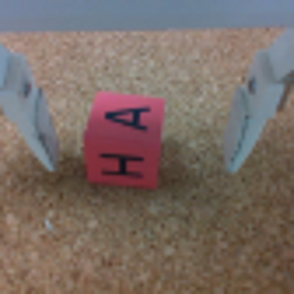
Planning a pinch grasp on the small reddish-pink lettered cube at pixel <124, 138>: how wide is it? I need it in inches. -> 1.3 in
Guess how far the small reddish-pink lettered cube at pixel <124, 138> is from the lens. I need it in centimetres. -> 16.6 cm
